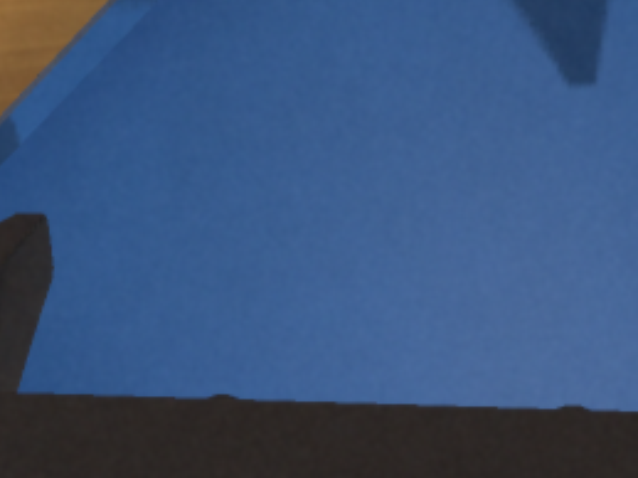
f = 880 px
The range from the camera to the tray at 452,102 is 0.157m.
Taking depth into account, the spot at pixel 617,171 and the tray at 452,102 are 0.035m apart.
In this image, the depth of the spot at pixel 617,171 is roughly 0.165m.
